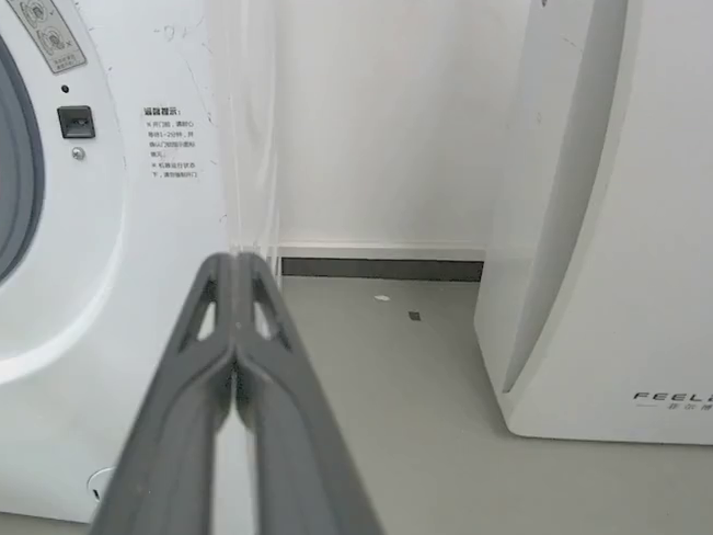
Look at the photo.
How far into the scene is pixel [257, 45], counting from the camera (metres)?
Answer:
0.510
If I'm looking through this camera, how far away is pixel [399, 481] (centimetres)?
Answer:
69.0
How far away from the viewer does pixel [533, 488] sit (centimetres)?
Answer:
70.3
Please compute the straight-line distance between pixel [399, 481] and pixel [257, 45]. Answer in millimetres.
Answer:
527
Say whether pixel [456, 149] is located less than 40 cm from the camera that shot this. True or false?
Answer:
false
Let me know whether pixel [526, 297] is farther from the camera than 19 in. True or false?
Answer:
true
